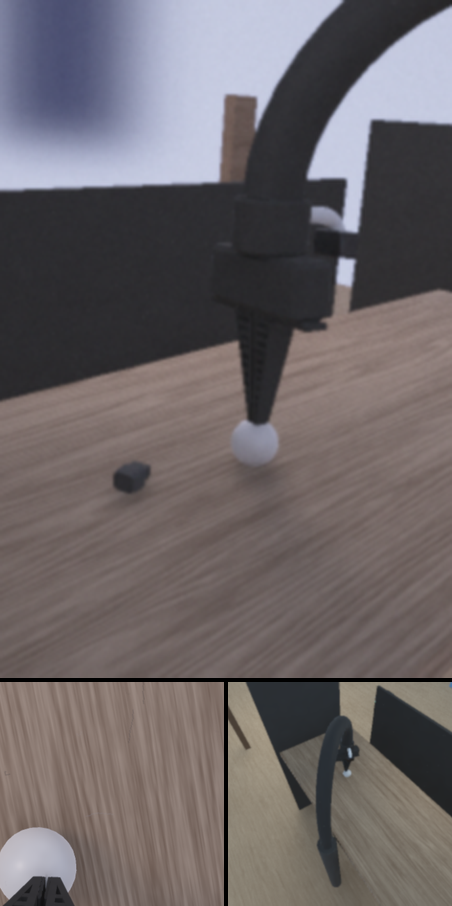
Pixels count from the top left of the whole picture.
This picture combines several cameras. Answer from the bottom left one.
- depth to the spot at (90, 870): 0.197 metres
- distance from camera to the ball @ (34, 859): 0.150 metres
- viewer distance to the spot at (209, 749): 0.198 metres
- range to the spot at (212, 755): 0.199 metres
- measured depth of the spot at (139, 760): 0.192 metres
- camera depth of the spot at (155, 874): 0.204 metres
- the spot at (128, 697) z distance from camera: 0.186 metres
